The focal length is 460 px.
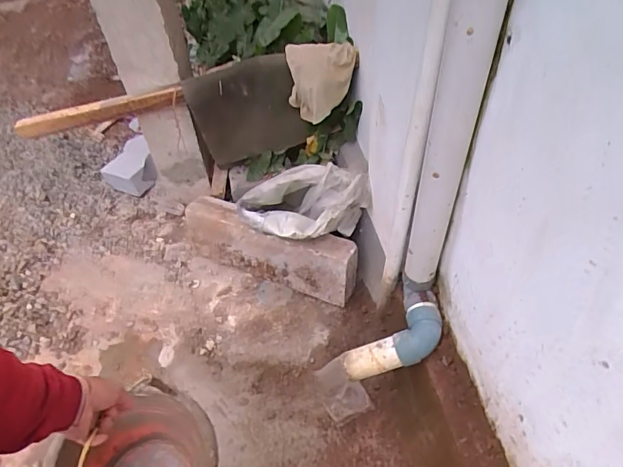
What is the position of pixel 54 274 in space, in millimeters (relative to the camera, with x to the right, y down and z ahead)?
(-944, 151, 1687)

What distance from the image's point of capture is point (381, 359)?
3.688 ft

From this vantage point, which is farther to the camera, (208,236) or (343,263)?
(208,236)

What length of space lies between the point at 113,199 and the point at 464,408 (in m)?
1.588

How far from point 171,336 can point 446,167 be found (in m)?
1.074

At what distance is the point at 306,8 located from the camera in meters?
1.633

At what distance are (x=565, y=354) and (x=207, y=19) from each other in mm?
2279

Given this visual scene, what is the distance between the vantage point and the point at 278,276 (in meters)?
1.565

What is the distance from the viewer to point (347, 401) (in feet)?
4.333

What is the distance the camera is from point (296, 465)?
1235 millimetres

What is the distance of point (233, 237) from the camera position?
1.546m

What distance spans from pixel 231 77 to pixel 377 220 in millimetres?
699

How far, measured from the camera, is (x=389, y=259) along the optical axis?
1.223 m

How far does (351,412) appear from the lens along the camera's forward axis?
129.6 cm

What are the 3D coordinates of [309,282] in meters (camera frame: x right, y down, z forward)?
(-0.008, 0.159, 1.499)

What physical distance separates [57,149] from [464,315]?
1.963 metres

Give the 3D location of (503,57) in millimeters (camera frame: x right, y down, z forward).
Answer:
(288, -265, 691)

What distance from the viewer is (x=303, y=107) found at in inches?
61.28

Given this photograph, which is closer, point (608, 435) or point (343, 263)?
point (608, 435)

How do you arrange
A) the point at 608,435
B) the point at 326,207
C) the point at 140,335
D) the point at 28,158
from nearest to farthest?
1. the point at 608,435
2. the point at 326,207
3. the point at 140,335
4. the point at 28,158

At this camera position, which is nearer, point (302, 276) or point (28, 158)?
point (302, 276)

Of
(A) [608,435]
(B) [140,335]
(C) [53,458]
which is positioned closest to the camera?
(A) [608,435]

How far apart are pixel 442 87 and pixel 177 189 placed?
1.371 meters
